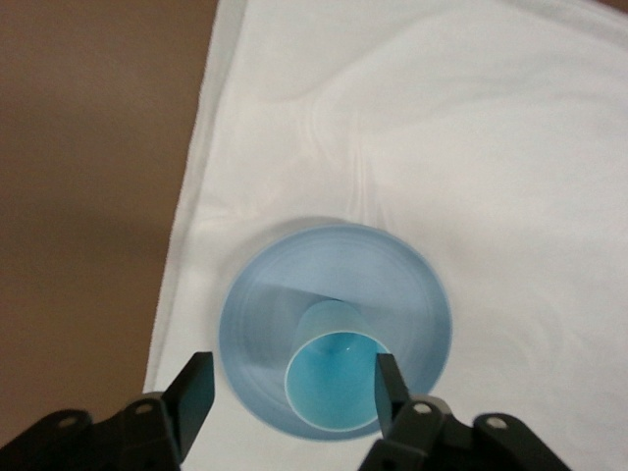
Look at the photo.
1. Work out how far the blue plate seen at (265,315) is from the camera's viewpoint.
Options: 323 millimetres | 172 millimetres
323 millimetres
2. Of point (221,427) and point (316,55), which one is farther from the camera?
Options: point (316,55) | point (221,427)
point (221,427)
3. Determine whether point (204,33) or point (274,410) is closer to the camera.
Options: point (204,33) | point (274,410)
point (204,33)
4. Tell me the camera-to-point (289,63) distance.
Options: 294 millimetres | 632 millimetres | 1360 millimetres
294 millimetres
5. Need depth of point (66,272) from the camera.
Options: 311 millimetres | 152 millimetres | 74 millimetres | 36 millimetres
311 millimetres
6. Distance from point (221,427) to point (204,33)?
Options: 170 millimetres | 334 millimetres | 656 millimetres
334 millimetres
